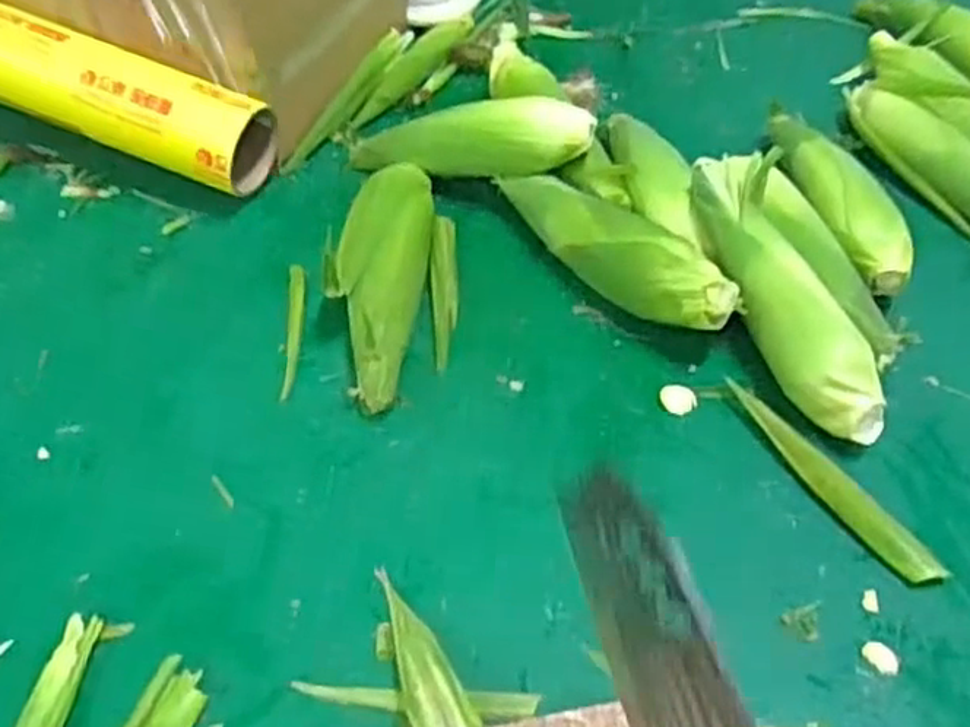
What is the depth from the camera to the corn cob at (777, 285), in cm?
70.6
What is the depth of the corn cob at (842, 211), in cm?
81.8
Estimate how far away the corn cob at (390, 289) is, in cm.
75.5
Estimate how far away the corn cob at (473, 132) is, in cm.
85.0
